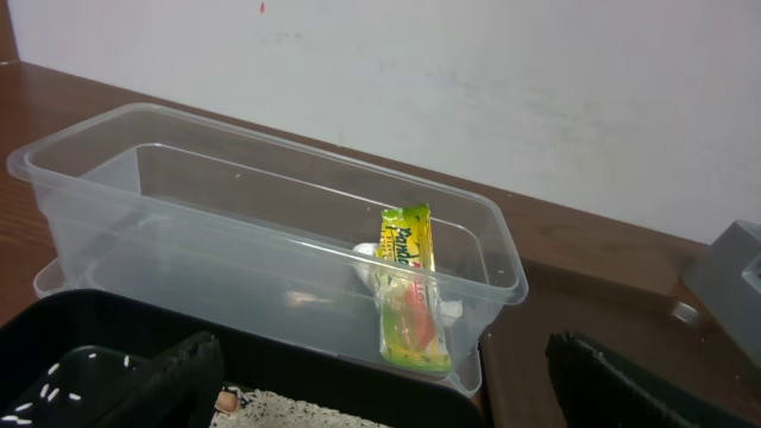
<question>How far is the green-and-orange snack wrapper located at 413,345 from the end of the gripper fingers, in cm? Just the number.</question>
<answer>19.8</answer>
